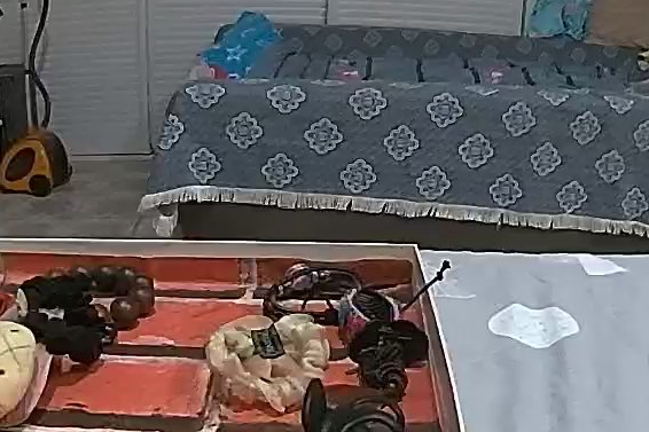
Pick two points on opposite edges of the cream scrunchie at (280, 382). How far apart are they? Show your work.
Physical size ≈ 6.2 cm
Edges: (210, 366), (327, 361)
Size in the image = sqrt((327 - 210)^2 + (366 - 361)^2) = 117 px
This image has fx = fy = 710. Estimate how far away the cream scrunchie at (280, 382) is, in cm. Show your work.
Distance = focal length * physical size / size in the image = 710 * 6.2 / 117 = 37.6 cm
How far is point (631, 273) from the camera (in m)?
0.538
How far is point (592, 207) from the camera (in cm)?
171.6
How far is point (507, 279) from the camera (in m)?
0.532
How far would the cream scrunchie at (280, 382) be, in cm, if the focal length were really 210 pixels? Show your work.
Distance = focal length * physical size / size in the image = 210 * 6.2 / 117 = 11.1 cm
